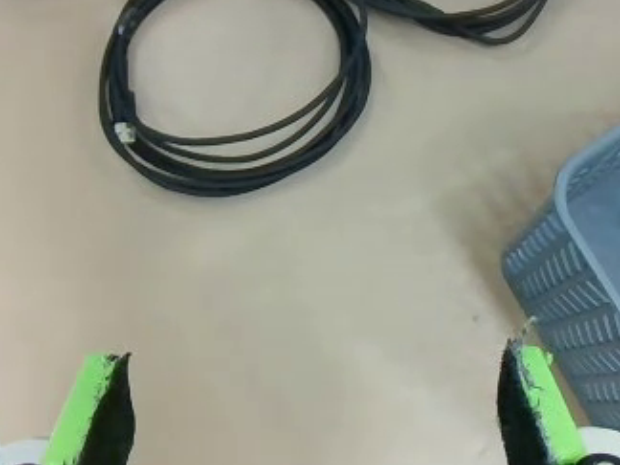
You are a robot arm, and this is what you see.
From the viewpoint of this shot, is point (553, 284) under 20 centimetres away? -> no
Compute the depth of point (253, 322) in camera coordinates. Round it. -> Roughly 39 centimetres.
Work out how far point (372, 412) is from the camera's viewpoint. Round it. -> Maybe 38 centimetres.
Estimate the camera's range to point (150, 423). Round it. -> Depth: 37 centimetres.
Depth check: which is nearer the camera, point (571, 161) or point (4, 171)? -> Point (571, 161) is closest.
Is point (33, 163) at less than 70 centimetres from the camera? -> yes
